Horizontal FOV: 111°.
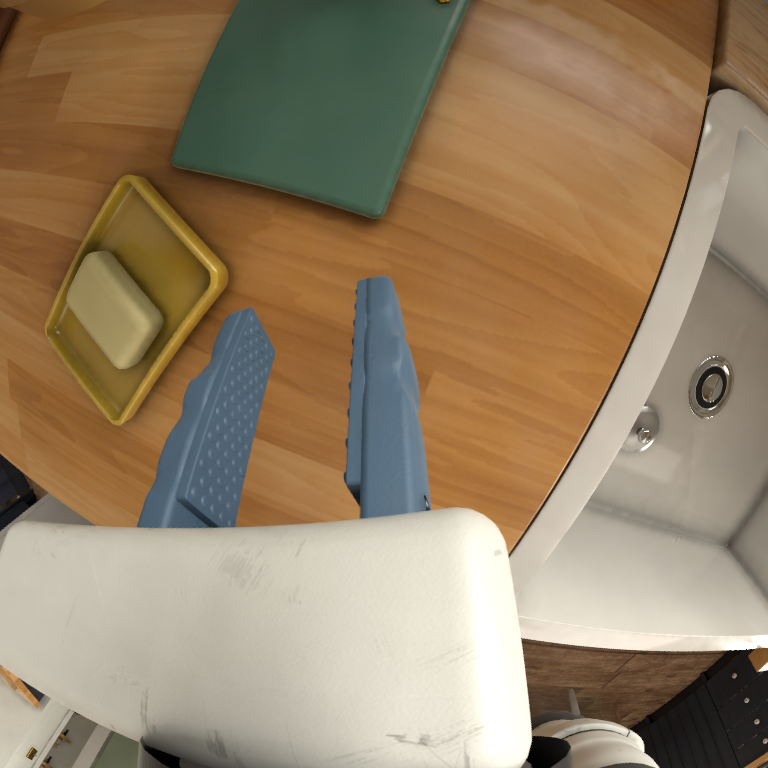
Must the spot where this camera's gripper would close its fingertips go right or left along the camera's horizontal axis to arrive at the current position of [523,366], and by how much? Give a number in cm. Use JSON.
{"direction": "right", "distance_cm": 8.3}

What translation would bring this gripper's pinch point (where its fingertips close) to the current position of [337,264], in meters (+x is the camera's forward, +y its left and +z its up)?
(0.066, 0.017, 0.036)

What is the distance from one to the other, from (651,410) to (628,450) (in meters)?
0.061

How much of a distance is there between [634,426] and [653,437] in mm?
40

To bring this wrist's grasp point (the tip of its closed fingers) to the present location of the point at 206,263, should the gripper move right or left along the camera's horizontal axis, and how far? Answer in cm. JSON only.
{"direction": "left", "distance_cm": 8.6}

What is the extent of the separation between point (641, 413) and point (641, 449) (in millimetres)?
54

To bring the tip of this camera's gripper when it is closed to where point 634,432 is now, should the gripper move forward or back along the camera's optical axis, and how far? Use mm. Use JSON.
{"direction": "forward", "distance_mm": 305}

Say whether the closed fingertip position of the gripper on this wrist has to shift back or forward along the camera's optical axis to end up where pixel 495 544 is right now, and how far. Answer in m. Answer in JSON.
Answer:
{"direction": "back", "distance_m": 0.083}

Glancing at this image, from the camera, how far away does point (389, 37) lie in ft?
0.481

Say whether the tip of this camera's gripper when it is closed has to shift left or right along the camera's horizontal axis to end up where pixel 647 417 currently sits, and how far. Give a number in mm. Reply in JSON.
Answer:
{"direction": "right", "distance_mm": 346}

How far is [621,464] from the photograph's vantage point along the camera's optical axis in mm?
463

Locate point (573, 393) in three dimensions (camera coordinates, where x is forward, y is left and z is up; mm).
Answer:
(208, -108, -5)

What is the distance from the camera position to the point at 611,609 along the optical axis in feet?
0.976

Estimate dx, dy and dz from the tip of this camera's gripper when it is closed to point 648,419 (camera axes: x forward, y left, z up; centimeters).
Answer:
(29.8, -34.8, -7.2)

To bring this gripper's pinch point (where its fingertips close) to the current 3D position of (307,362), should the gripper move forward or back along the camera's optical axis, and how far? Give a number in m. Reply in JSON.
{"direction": "forward", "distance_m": 0.084}

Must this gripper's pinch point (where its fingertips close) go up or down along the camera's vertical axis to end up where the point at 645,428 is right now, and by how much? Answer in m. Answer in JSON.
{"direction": "down", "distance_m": 0.083}

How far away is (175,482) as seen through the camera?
0.271 feet

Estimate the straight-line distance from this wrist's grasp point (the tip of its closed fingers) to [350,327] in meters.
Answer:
0.076

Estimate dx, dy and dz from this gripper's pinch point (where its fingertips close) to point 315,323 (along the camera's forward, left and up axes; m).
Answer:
(0.077, 0.030, 0.006)

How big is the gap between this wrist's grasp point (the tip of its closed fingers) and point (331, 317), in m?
0.078
